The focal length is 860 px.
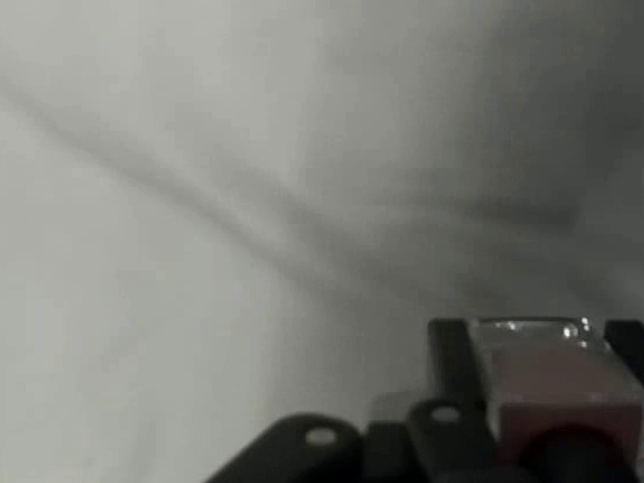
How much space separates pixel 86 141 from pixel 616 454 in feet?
0.598

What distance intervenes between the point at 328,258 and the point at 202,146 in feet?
0.160

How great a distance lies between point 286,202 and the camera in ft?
0.822

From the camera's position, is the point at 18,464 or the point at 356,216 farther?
the point at 18,464

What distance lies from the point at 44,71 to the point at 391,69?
0.099 meters

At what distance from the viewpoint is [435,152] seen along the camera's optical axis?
241 millimetres

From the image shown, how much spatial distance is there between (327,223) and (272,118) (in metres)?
0.034

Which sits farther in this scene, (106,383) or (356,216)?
(106,383)

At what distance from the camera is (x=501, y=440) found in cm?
12.8

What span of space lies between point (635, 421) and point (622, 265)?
12.1 cm

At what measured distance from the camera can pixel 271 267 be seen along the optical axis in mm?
256

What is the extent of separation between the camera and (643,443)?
0.431ft

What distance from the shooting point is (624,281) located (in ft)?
0.795

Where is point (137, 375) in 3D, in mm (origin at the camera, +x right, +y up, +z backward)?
(-57, -42, -272)

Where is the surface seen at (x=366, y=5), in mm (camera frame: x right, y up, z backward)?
(12, 64, -234)

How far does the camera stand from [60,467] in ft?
0.935

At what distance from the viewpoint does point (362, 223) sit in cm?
24.9

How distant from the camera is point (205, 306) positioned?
0.262m

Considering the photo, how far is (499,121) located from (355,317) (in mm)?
72

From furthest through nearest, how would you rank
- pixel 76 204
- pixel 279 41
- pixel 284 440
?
pixel 76 204 > pixel 279 41 > pixel 284 440

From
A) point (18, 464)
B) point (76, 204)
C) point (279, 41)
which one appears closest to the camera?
point (279, 41)

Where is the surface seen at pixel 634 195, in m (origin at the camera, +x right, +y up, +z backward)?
(0.088, 0.013, -0.236)

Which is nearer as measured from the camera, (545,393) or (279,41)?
(545,393)
